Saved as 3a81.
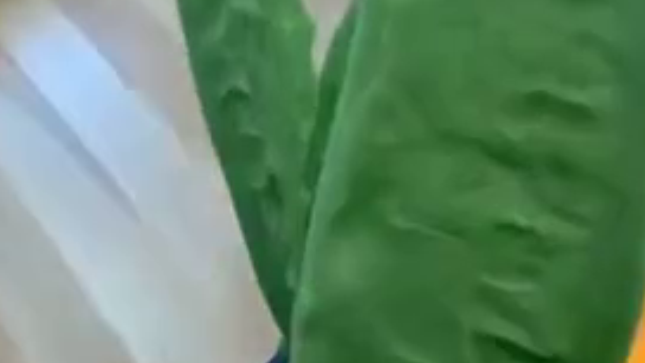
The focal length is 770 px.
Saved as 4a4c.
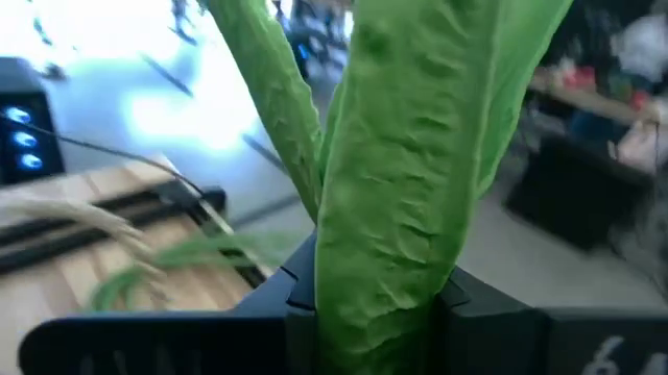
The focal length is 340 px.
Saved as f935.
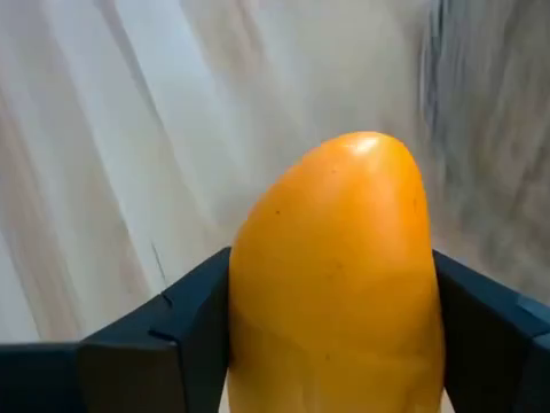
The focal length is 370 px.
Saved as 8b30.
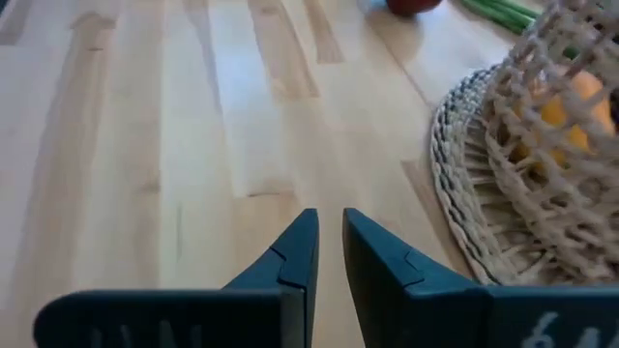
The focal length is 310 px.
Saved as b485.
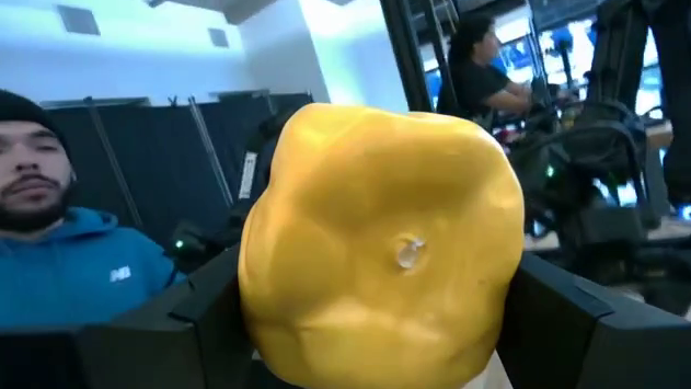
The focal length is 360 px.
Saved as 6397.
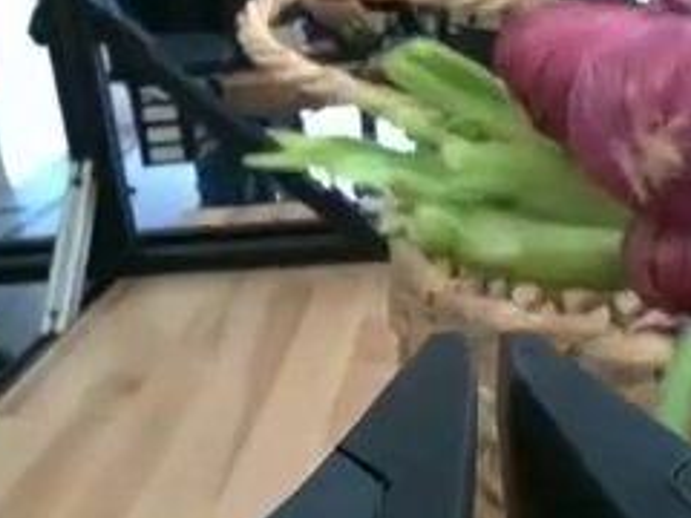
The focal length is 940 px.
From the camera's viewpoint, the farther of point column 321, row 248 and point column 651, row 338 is point column 321, row 248.
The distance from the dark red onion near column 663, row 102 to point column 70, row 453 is 446mm.
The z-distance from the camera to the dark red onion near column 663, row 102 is 228mm.
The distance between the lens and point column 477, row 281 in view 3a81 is 64mm.
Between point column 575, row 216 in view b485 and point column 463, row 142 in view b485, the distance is 371mm.
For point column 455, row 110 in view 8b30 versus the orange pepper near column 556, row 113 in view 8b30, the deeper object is point column 455, row 110 in view 8b30.
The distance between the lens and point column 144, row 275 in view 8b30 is 175mm.
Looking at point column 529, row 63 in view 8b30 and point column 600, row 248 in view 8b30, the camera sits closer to point column 600, row 248 in view 8b30.
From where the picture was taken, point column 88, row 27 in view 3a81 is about 532mm away.
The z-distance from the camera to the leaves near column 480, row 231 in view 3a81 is 64mm.
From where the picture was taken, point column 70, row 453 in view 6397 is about 571mm away.
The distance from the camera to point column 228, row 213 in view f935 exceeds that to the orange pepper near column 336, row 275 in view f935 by 169mm.
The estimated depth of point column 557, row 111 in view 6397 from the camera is 260mm.
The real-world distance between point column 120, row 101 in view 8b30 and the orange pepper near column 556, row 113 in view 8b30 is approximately 305mm.
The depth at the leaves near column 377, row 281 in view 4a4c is 64mm.
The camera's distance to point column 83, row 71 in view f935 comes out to 274mm.
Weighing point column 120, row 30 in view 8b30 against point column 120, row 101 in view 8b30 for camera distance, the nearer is point column 120, row 101 in view 8b30.
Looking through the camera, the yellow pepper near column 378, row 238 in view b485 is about 76mm away.
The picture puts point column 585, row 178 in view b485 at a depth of 397mm.
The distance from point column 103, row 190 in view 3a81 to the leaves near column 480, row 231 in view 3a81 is 403mm.
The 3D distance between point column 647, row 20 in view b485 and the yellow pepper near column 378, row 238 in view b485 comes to 528mm.
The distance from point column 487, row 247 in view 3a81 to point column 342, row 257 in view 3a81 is 12mm.
